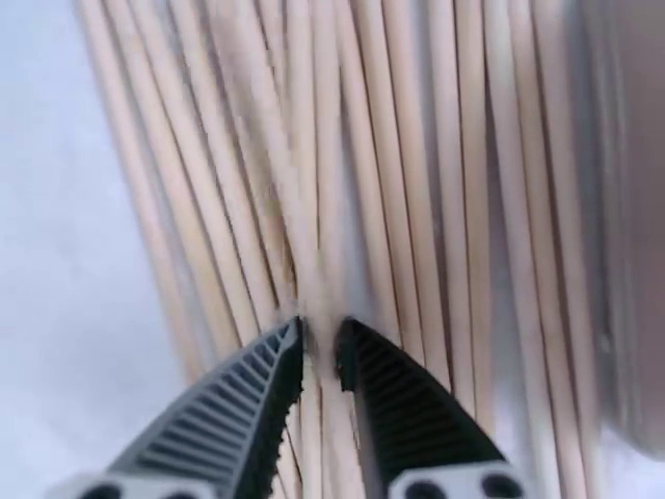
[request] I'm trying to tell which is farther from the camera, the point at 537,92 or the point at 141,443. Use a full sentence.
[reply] Of the point at 537,92 and the point at 141,443, the one with the larger depth is the point at 537,92.
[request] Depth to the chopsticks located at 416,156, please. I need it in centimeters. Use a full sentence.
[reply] The z-distance from the camera to the chopsticks located at 416,156 is 11.6 cm.
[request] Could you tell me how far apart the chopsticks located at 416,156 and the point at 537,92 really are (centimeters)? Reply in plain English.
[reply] Straight-line distance, the chopsticks located at 416,156 to the point at 537,92: 3.4 cm.
